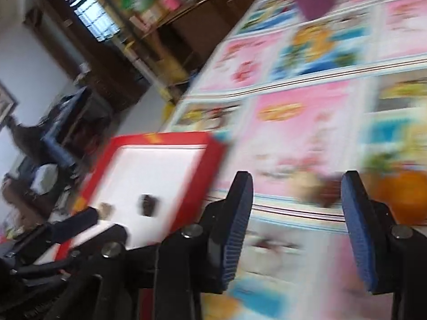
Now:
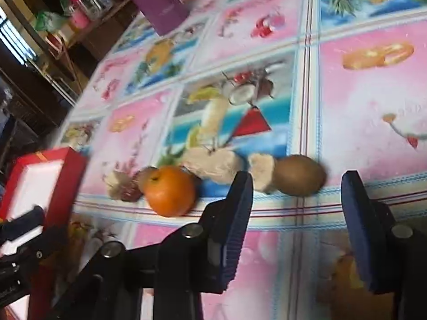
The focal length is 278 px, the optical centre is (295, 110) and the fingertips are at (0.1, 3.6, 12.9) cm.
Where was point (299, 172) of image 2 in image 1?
out of view
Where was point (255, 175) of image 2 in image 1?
out of view
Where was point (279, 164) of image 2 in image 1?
out of view
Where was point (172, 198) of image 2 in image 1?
[424, 204]
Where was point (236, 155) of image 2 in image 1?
out of view
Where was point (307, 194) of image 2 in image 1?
out of view
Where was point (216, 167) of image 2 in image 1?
out of view
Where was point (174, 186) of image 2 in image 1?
[424, 191]
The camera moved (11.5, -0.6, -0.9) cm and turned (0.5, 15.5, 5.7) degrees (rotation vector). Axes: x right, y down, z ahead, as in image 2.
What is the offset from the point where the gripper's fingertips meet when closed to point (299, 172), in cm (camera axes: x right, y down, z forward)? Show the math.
Match in image 1: out of view, so can't triangulate
Depth ≈ 13.9 cm
Right of the camera = (x - centre x) * depth / focal length = (299 - 295) * 13.9 / 278 = 0.2 cm
Down from the camera = (y - centre y) * depth / focal length = (172 - 110) * 13.9 / 278 = 3.1 cm
Offset = (right, down, depth) - fingertips = (0.2, 3.1, 13.9) - (0.1, 3.6, 12.9) = (0.1, -0.5, 1.0) cm
Between the fingers? maybe
